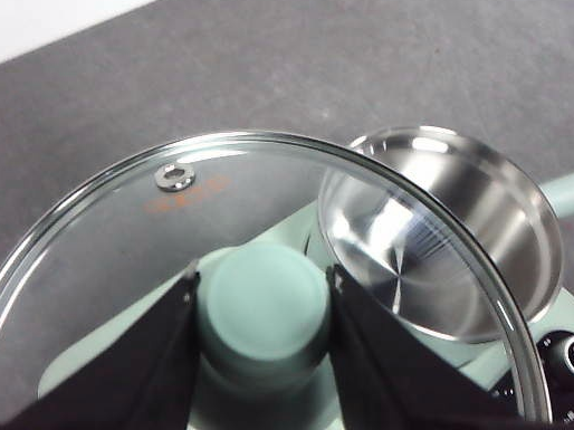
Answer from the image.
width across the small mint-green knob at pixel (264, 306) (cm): 2.7
